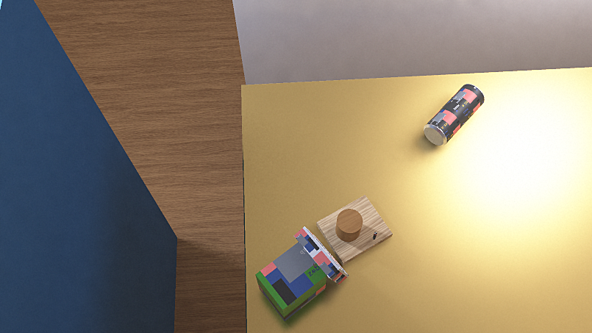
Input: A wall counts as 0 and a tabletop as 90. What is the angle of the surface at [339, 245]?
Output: Roughly 90 deg.
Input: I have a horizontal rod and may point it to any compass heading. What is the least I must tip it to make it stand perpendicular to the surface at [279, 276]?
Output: Roughly 90 deg.
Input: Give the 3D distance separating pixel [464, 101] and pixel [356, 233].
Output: Roughly 345 mm.
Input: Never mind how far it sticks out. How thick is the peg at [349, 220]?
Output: Roughly 44 mm.
